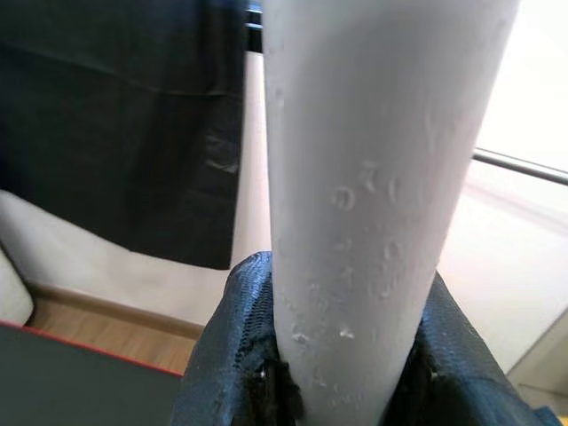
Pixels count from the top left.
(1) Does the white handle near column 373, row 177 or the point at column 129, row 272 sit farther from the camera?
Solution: The point at column 129, row 272 is further away.
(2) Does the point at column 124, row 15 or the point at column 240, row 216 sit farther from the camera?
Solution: The point at column 240, row 216 is further away.
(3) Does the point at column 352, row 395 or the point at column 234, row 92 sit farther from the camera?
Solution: The point at column 234, row 92 is further away.
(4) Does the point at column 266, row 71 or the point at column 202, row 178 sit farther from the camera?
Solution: The point at column 202, row 178 is further away.
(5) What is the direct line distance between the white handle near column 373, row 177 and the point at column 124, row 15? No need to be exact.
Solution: 0.62 m
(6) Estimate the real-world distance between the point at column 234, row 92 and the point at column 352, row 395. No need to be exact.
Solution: 0.57 m or so.
